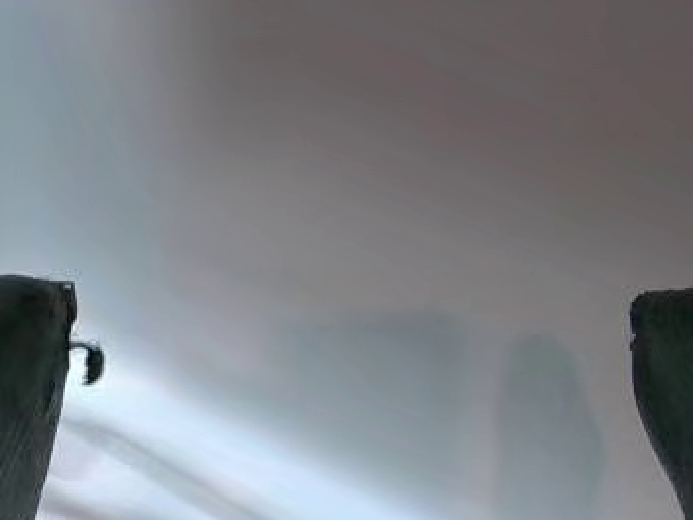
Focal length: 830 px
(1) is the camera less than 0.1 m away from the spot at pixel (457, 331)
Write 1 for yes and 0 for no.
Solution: 0
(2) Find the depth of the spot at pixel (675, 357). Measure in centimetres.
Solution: 9 cm
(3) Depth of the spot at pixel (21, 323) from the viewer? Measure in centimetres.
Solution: 8 cm
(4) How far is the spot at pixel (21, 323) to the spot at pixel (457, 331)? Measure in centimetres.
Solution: 11 cm
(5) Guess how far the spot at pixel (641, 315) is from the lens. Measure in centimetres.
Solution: 10 cm
